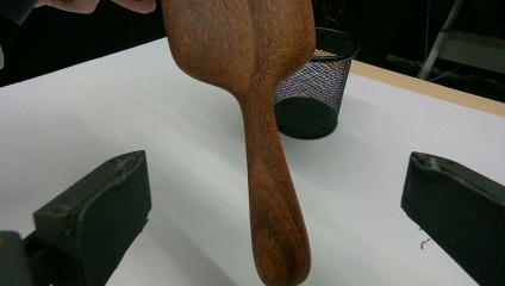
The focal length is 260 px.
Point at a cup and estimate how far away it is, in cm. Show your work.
Location: (307, 98)
Edge pixels: (297, 137), (330, 29)
Apparent size = √((330 - 297)² + (137 - 29)²) = 113 px
Real size ≈ 12.5 cm
Distance = focal length · real size / apparent size = 260 · 12.5 / 113 = 28.8 cm
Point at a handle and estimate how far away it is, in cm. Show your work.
Location: (281, 248)
Edge pixels: (249, 192), (293, 187)
Apparent size = √((293 - 249)² + (192 - 187)²) = 44 px
Real size ≈ 2.3 cm
Distance = focal length · real size / apparent size = 260 · 2.3 / 44 = 13.6 cm
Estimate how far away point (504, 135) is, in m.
0.296
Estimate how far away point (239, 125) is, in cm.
31.5
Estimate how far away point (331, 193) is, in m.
0.237
